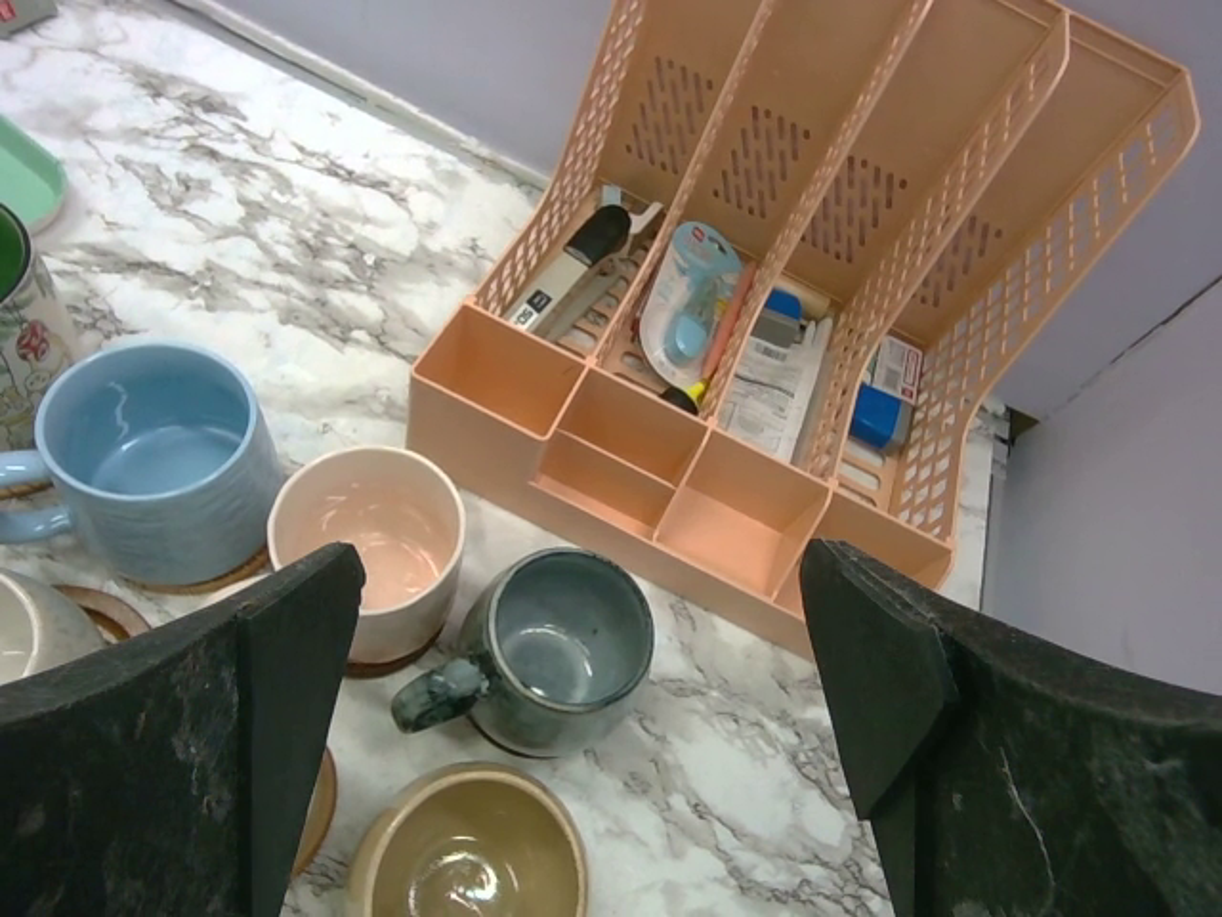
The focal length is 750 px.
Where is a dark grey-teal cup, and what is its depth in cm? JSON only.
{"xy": [548, 667], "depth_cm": 42.1}
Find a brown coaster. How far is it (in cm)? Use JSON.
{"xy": [363, 673], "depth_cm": 40.1}
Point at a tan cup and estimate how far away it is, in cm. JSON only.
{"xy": [375, 497], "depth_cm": 39.5}
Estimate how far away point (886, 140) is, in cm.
53.2
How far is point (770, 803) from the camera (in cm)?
42.6
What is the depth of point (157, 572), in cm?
37.4
